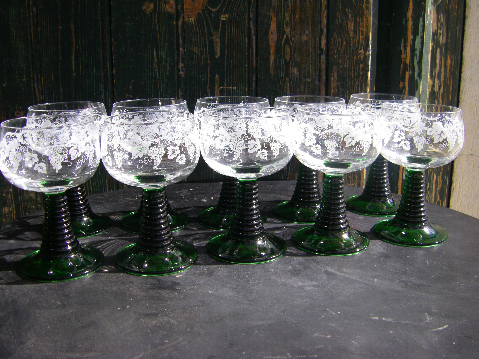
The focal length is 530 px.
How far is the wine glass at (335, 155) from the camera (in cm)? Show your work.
Edge pixels: (338, 104), (336, 255)
Real size ≈ 14.7 cm
Size in pixels = √((338 - 336)² + (255 - 104)²) = 151 px
Depth = focal length × real size / size in pixels = 530 × 14.7 / 151 = 51.6 cm
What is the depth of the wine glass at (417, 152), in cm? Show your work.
Edge pixels: (424, 103), (413, 246)
Real size ≈ 14.5 cm
Size in pixels = √((424 - 413)² + (246 - 103)²) = 143 px
Depth = focal length × real size / size in pixels = 530 × 14.5 / 143 = 53.7 cm
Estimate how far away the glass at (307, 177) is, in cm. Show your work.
Edge pixels: (309, 95), (309, 223)
Real size ≈ 14.6 cm
Size in pixels = 223 - 95 = 128 px
Depth = focal length × real size / size in pixels = 530 × 14.6 / 128 = 60.5 cm
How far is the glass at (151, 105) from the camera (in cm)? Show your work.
Edge pixels: (132, 99), (138, 233)
Real size ≈ 14.5 cm
Size in pixels = √((138 - 132)² + (233 - 99)²) = 134 px
Depth = focal length × real size / size in pixels = 530 × 14.5 / 134 = 57.4 cm
